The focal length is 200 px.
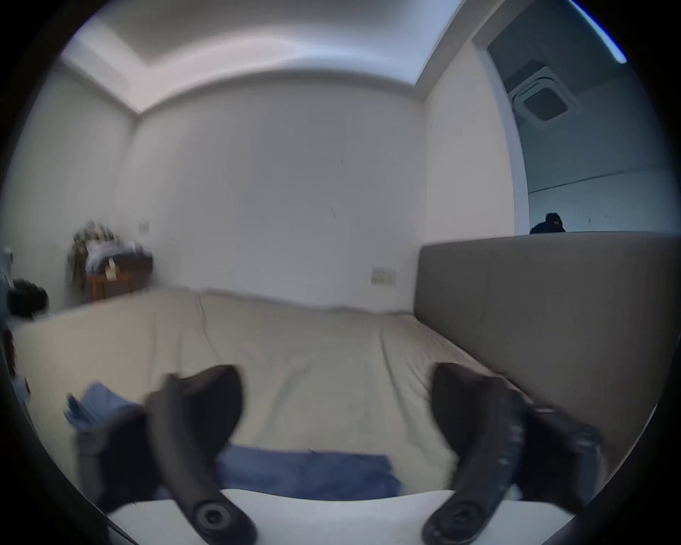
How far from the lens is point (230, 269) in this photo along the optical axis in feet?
4.474

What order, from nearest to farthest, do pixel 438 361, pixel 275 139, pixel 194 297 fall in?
pixel 438 361 < pixel 194 297 < pixel 275 139

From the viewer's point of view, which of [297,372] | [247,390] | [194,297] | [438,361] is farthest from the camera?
[194,297]

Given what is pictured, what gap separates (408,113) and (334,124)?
0.670 metres

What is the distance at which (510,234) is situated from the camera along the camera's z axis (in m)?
0.605

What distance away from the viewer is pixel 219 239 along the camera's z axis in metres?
1.340

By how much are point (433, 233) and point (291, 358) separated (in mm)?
1174

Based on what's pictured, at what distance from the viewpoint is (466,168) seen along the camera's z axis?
2.890 ft

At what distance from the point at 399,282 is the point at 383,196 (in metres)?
0.640

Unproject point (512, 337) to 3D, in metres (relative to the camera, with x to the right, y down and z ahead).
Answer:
(0.573, 0.215, 0.488)

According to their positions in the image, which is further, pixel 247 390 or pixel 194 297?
pixel 194 297

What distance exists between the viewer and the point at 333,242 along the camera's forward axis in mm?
1389

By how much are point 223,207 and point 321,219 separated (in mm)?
777

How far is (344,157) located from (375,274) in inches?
35.37

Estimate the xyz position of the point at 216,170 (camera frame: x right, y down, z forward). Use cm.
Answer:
(-100.6, -82.8, 128.7)

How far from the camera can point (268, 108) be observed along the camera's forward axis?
125.7cm

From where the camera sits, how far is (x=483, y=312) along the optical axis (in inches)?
26.07

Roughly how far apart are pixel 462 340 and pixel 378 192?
1.111 m

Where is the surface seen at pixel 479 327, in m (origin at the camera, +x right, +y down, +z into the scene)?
(0.564, 0.221, 0.672)

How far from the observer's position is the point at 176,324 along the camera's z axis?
70.0 cm

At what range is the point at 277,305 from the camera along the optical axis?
1.336 m

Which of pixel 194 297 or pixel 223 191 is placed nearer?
pixel 194 297

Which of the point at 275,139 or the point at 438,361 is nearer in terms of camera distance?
the point at 438,361
